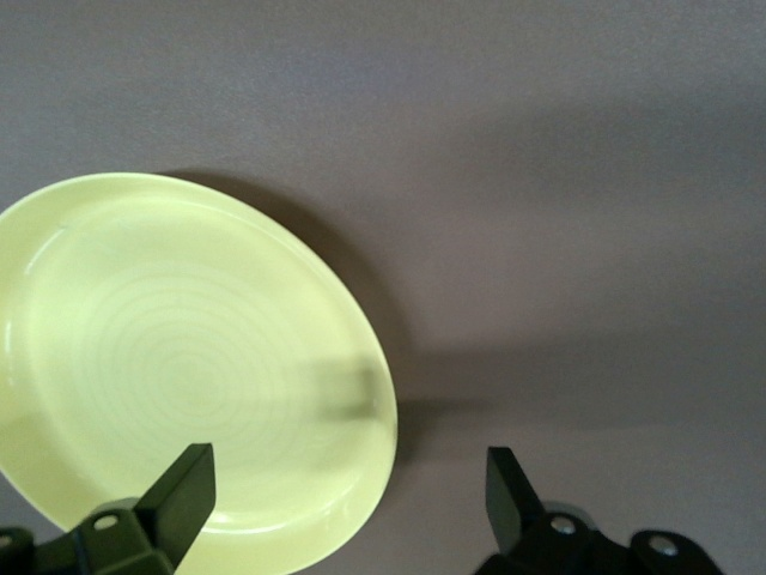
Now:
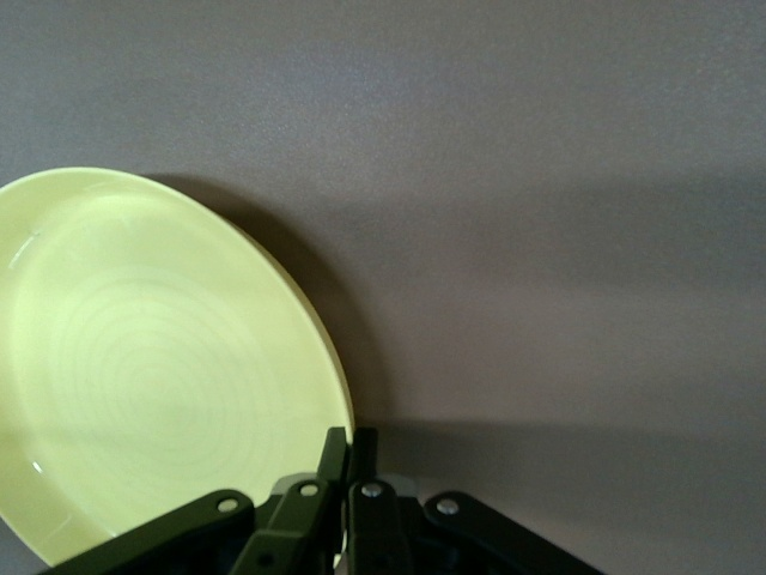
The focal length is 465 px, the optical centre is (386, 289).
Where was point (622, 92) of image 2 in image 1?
[566, 100]
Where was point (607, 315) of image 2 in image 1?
[576, 278]
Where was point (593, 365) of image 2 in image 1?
[570, 319]
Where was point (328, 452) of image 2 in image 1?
on the gripper
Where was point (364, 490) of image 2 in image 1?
on the gripper
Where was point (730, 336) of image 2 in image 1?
[670, 279]
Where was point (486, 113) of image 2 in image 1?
[459, 128]
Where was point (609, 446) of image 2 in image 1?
[591, 380]
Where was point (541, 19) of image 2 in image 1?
[495, 48]
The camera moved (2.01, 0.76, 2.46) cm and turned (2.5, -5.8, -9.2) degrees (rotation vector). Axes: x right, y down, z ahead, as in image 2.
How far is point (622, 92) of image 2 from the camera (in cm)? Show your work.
Same point in image 1: (566, 100)
Lens distortion: small
Without the rotation = (566, 100) rotated by (-2.5, 5.8, 9.2) degrees = (647, 150)
Disparity in y = 150 - 92 = 58 px
Pixels from centre = 150 - 289 = -139 px
Depth = (focal length · move down - pixels from centre · move ahead) / disparity = (465 · 0.76 - (-139) · 2.46) / 58 = (353.4 - (-341.94)) / 58 = 695.34 / 58 = 12.0 cm
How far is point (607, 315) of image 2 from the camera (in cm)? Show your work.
Same point in image 1: (576, 278)
Lens distortion: small
Without the rotation = (576, 278) rotated by (-2.5, 5.8, 9.2) degrees = (631, 334)
Disparity in x = 631 - 607 = 24 px
Pixels from centre = 631 - 386 = 245 px
Depth = (focal length · move right - pixels from centre · move ahead) / disparity = (465 · 2.01 - 245 · 2.46) / 24 = (934.65 - 602.7) / 24 = 331.95 / 24 = 13.8 cm
